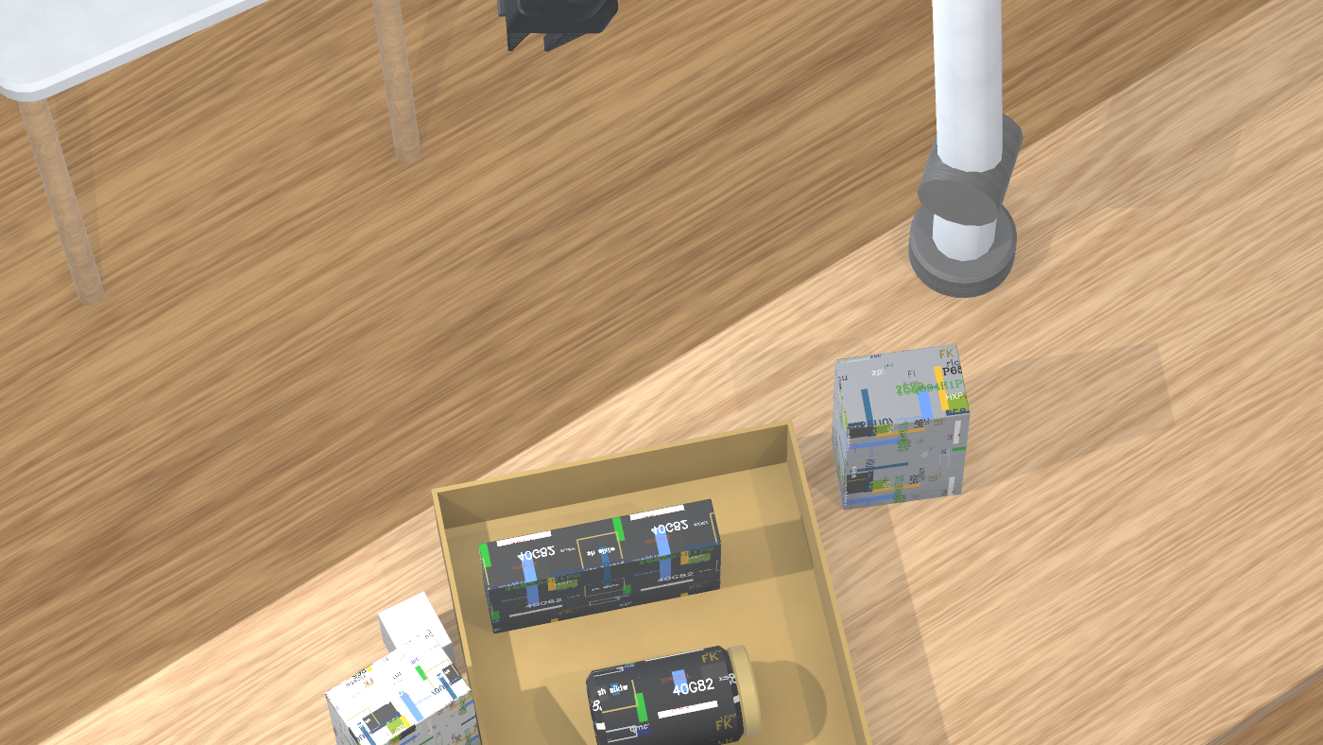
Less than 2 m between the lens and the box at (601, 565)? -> no
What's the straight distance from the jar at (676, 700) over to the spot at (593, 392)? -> 1.15 m
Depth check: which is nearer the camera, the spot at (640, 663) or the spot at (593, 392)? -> the spot at (640, 663)
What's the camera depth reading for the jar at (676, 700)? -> 3.22 m
